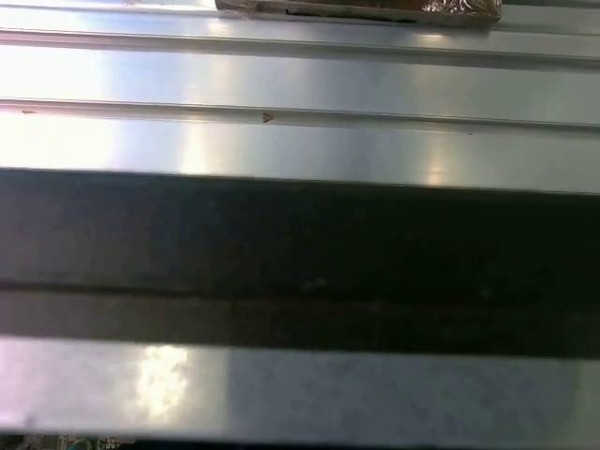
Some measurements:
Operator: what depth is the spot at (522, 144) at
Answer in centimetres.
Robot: Approximately 20.3 cm.
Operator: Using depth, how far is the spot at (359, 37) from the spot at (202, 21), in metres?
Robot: Approximately 0.089 m.
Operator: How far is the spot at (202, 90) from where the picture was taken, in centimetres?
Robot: Approximately 20.6 cm.
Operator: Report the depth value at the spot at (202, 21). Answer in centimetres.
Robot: Approximately 20.8 cm.
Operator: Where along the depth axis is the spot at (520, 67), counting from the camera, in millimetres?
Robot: Approximately 208 mm.
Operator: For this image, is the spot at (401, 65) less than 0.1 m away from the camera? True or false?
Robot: False.
